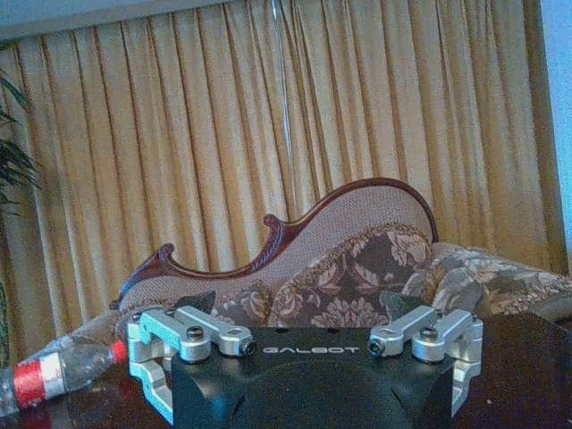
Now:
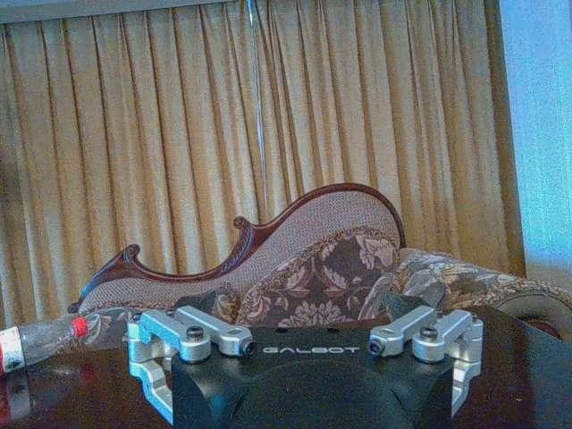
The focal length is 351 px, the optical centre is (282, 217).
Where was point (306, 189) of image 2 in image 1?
[334, 185]
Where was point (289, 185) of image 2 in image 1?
[317, 181]
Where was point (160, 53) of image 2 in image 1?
[186, 53]
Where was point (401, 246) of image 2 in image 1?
[434, 241]
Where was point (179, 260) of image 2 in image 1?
[211, 258]
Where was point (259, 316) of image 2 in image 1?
[292, 313]
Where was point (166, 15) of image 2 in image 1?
[191, 16]
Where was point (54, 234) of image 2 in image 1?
[93, 234]
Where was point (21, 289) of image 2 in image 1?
[65, 286]
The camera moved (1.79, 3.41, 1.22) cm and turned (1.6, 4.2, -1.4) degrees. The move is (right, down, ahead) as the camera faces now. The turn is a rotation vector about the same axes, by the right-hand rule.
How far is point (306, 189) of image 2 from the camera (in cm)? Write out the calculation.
In image 1: (334, 185)
Lens distortion: small
Without the rotation = (334, 185) rotated by (-1.6, -4.2, 1.4) degrees = (308, 196)
Disparity in y = 196 − 189 = 7 px, too small to triangulate
Estimated depth ≈ 229.5 cm
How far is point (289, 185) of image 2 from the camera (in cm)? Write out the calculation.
In image 1: (317, 181)
Lens distortion: small
Without the rotation = (317, 181) rotated by (-1.6, -4.2, 1.4) degrees = (292, 192)
Disparity in y = 192 − 185 = 7 px, too small to triangulate
Estimated depth ≈ 228.9 cm
